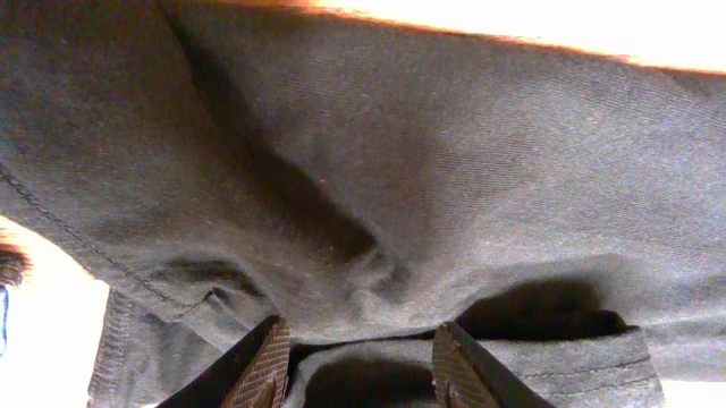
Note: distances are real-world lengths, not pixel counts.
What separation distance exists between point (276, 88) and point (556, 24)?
0.234 feet

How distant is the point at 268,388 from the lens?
0.261ft

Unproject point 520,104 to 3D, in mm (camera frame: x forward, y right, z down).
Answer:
(100, 42, -27)

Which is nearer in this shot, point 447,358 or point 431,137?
point 447,358

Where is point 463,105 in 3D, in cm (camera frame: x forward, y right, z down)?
(10.0, 2.7, -2.7)

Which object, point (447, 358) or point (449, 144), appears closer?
point (447, 358)

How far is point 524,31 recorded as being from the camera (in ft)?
0.294

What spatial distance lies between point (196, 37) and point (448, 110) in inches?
2.60

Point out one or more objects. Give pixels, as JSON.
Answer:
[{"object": "black cloth", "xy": [374, 170]}]

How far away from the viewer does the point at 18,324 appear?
0.179 metres

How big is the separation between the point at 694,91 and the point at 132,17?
143mm

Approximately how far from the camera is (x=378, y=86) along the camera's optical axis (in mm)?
97

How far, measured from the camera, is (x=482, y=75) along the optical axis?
95 millimetres

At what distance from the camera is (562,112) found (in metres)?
0.101

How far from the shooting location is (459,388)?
75 millimetres

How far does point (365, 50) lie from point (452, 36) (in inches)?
0.84

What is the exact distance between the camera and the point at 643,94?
9.9cm
